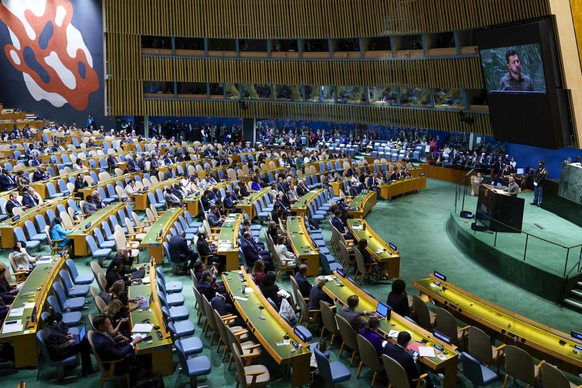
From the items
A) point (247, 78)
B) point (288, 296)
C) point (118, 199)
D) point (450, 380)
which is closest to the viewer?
point (450, 380)

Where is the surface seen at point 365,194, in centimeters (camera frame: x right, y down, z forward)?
(270, 0, 1758)

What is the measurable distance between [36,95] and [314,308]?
27731 mm

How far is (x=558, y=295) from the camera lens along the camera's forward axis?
1044cm

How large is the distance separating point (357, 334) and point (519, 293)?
5.88 meters

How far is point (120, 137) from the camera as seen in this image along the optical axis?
2468 cm

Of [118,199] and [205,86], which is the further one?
[205,86]

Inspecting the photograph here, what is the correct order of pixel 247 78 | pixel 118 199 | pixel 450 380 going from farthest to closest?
pixel 247 78, pixel 118 199, pixel 450 380

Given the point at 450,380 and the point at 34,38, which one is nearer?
the point at 450,380

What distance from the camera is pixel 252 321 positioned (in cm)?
746

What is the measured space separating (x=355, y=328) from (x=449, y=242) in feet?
27.0

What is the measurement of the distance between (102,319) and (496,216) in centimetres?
1088

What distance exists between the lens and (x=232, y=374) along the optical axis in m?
7.20

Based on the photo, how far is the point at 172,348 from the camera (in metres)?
6.96

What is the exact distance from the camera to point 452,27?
19.1 meters

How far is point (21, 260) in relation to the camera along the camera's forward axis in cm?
908

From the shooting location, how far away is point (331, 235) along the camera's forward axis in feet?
47.8

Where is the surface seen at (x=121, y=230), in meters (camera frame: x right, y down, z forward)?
(-3.87, 0.83, 11.01)

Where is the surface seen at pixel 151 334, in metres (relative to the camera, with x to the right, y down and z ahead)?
(-1.99, 2.01, 6.87)

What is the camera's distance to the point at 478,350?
7.32 meters

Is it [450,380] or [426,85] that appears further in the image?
[426,85]

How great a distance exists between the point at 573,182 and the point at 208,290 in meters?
13.2

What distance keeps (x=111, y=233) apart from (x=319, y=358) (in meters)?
7.24
